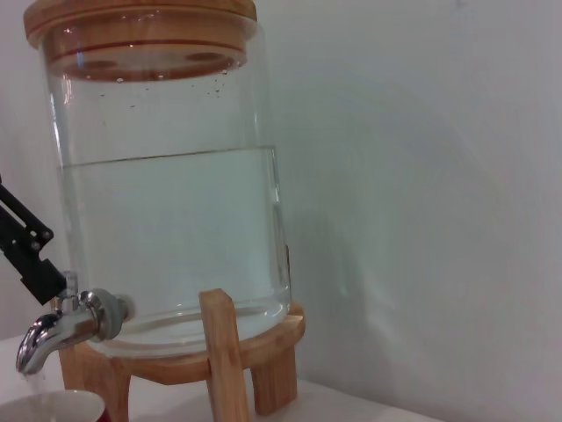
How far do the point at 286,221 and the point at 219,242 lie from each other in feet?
0.60

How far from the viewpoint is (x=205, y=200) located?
0.33 meters

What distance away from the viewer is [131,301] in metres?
0.34

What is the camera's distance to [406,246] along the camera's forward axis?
431 mm

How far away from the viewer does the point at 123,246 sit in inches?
13.04

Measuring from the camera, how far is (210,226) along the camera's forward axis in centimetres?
33.4

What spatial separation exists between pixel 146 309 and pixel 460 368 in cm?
24.7

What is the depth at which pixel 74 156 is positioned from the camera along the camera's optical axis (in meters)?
0.33

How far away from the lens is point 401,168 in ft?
1.38

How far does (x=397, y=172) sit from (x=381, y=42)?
10.1 cm

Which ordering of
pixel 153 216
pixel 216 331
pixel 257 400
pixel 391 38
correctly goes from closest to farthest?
pixel 216 331 < pixel 153 216 < pixel 391 38 < pixel 257 400

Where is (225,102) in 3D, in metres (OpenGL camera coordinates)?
(-0.040, 0.071, -0.341)

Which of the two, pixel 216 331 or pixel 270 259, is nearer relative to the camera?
pixel 216 331

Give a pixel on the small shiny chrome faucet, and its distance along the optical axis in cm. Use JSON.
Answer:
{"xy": [62, 325], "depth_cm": 31.4}

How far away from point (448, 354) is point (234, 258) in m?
0.20

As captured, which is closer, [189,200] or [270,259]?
[189,200]

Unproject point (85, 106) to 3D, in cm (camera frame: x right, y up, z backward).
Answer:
(-12.2, 6.4, -32.4)

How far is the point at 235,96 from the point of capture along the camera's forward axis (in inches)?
13.76

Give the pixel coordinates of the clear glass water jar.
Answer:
(166, 176)
